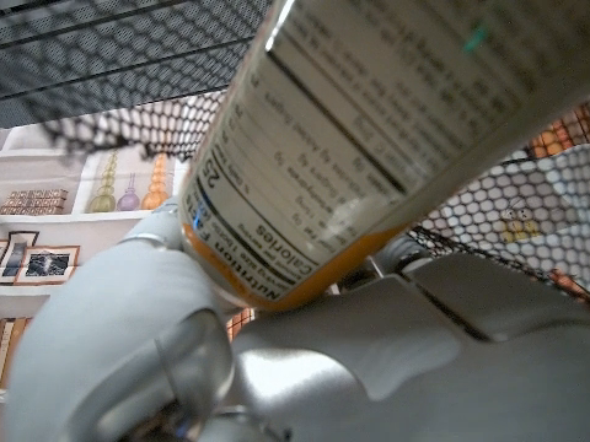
How far is point (12, 204) from me, looking through this camera? (Unit: m) Return JSON.
Answer:
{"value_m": 0.518}
How far is the netting @ (579, 209) from me, looking through this camera? (Unit: m) Return JSON.
Answer:
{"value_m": 0.521}
How far is point (149, 404) from me, looking through this camera? (Unit: m) Return JSON.
Answer:
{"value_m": 0.046}
How far is the bottle @ (371, 134) from me, looking through this camera? (Unit: m) Return JSON.
Answer:
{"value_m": 0.055}
